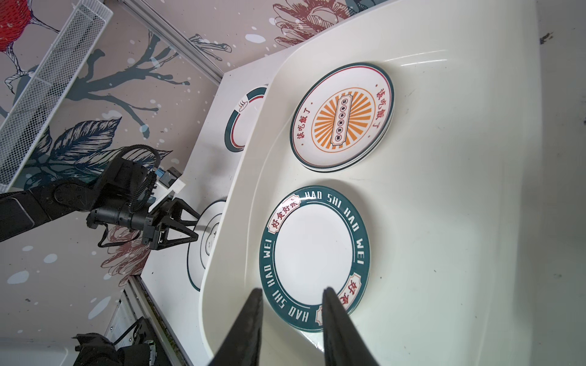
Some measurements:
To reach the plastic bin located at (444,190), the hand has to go right.
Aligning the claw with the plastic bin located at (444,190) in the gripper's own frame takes 17.7 centimetres to the right and 2.8 centimetres down.
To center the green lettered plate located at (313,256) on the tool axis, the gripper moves 3.5 centimetres to the right and 14.1 centimetres down.
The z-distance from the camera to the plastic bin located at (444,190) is 23.6 centimetres.
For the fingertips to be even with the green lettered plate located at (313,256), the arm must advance 15.9 centimetres.
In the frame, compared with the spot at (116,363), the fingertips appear higher.
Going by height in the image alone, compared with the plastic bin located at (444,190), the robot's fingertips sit lower.
